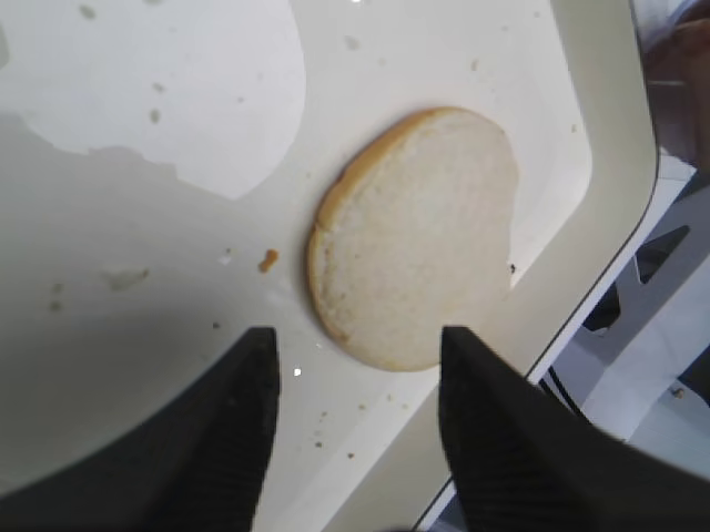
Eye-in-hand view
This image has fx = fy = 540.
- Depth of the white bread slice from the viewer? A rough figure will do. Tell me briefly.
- Approximately 171 mm.
